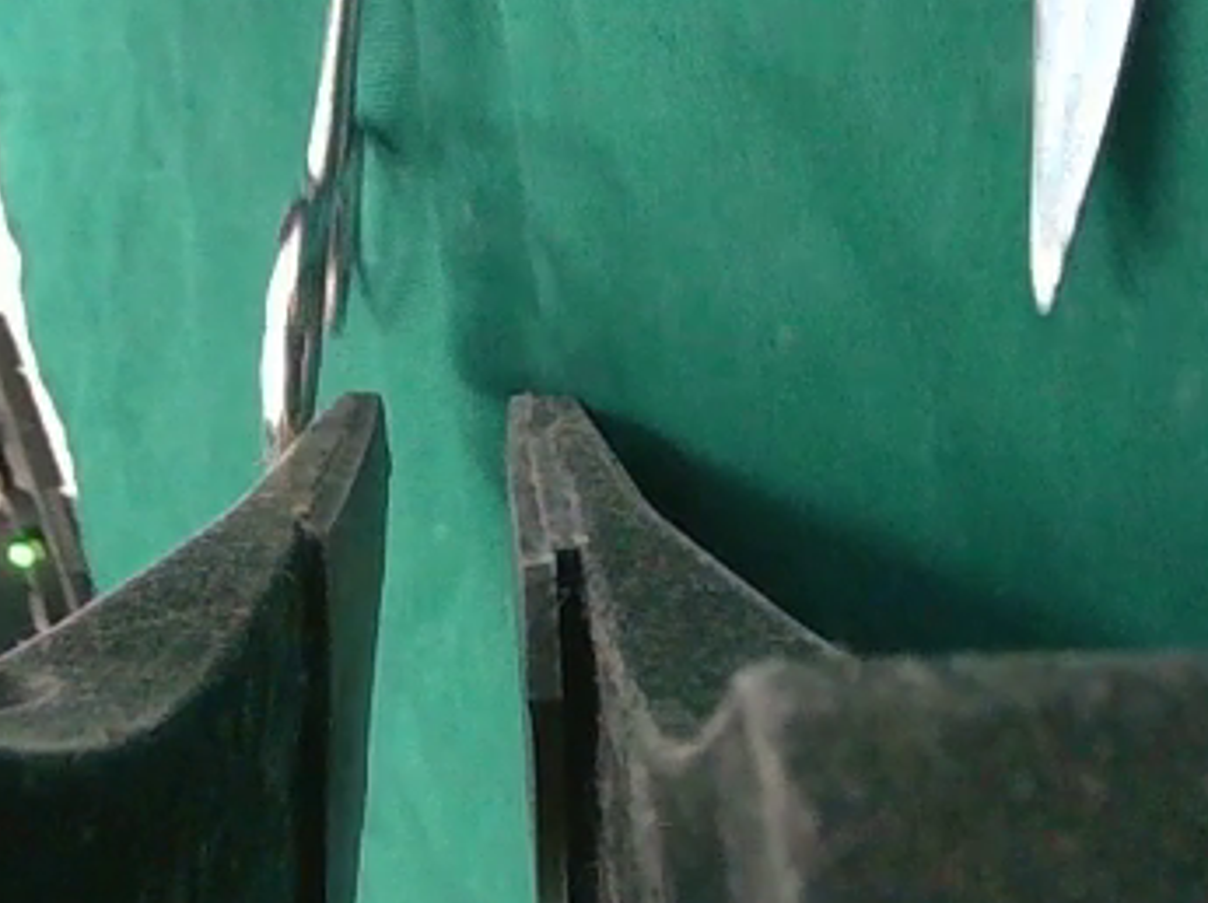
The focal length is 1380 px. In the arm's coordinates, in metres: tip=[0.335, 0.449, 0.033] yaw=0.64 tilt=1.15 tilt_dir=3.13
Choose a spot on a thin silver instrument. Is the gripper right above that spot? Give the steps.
Thin silver instrument: pixel (306, 295)
Where the gripper would land: (517, 400)
Error right in the image ≈ -0.027 m
Error up in the image ≈ 0.007 m
Image right, in the arm's axes = (cos(yaw), sin(yaw)) = (cos(0.64), sin(0.64)) = (0.802, 0.597)
Image up, in the arm's axes = (-sin(yaw), cos(yaw)) = (-0.597, 0.802)
Move = error right × image right + error up × image up = -0.027 × (0.802, 0.597) + 0.007 × (-0.597, 0.802) = (-0.026, -0.011) m
New position = tip + move = (0.335, 0.449) + (-0.026, -0.011) = (0.309, 0.438) m
Distance to move = √((-0.026)² + (-0.011)²) = 0.028 m
Lined up (within 0.02 m)? 0.028 ≥ 0.02, so no
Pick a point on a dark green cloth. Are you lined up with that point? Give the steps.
Dark green cloth: pixel (702, 134)
Where the gripper would land: (517, 400)
Error right in the image ≈ 0.032 m
Error up in the image ≈ 0.036 m
Image right, in the arm's axes = (cos(yaw), sin(yaw)) = (cos(0.64), sin(0.64)) = (0.802, 0.597)
Image up, in the arm's axes = (-sin(yaw), cos(yaw)) = (-0.597, 0.802)
Move = error right × image right + error up × image up = 0.032 × (0.802, 0.597) + 0.036 × (-0.597, 0.802) = (0.004, 0.048) m
New position = tip + move = (0.335, 0.449) + (0.004, 0.048) = (0.339, 0.497) m
Distance to move = √(0.004² + 0.048²) = 0.048 m
Lined up (within 0.02 m)? 0.048 ≥ 0.02, so no
